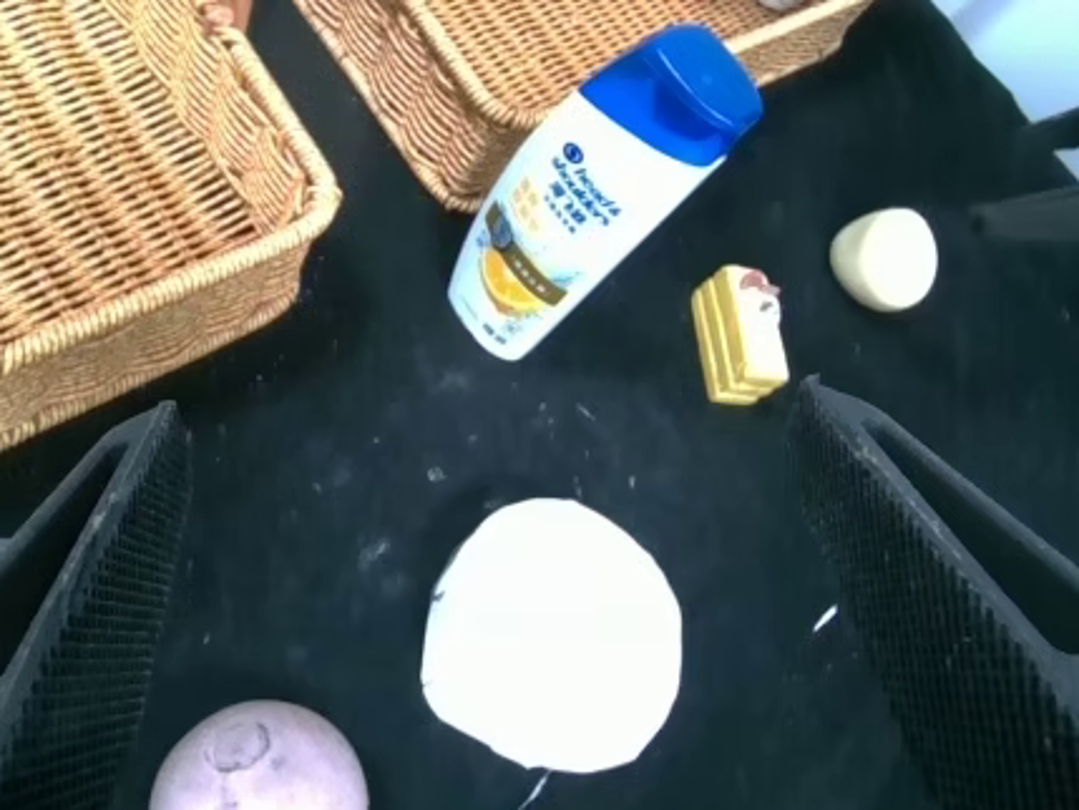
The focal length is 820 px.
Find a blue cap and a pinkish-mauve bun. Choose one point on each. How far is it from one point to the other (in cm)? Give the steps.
Blue cap: at (675, 91), depth ≈ 25.7 cm
Pinkish-mauve bun: at (262, 803), depth ≈ 24.2 cm
Difference across the image ≈ 25.4 cm
Depth difference = 25.7 - 24.2 = 1.5 cm
Total distance = sqrt(difference across the image^2 + depth difference^2) = sqrt(25.4^2 + 1.5^2) = 25.4 cm
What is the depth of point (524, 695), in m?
0.298
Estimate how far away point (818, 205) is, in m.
0.514
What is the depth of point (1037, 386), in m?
0.527
